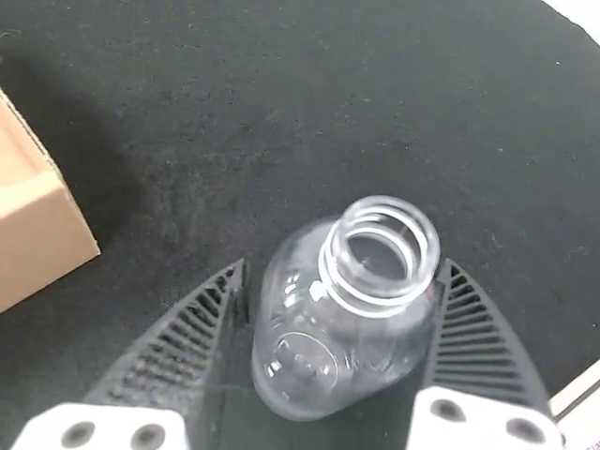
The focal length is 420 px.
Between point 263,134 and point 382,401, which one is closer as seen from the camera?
point 382,401

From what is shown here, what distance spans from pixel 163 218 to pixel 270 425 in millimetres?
94

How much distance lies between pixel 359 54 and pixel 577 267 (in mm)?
164

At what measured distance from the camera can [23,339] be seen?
0.503 feet

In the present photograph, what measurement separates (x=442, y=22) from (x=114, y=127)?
0.219m

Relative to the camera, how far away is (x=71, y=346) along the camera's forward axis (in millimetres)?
155

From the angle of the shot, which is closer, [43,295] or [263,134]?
[43,295]

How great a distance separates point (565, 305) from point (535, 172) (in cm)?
7.4

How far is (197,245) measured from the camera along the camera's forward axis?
181 millimetres

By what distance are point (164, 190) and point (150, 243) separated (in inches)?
1.04

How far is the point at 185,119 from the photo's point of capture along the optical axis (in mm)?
214

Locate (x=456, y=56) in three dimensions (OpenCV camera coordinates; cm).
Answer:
(10.2, -10.3, 27.0)

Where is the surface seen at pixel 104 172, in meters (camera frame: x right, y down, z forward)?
(-0.086, -0.022, 0.193)

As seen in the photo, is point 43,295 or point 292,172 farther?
point 292,172

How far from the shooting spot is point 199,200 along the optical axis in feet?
0.630

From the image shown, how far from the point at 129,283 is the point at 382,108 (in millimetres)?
160

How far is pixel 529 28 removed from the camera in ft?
0.973

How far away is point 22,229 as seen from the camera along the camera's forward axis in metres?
0.131

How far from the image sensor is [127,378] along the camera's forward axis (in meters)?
0.089

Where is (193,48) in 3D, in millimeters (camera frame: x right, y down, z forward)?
(-57, -96, 240)

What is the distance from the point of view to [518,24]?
298 millimetres
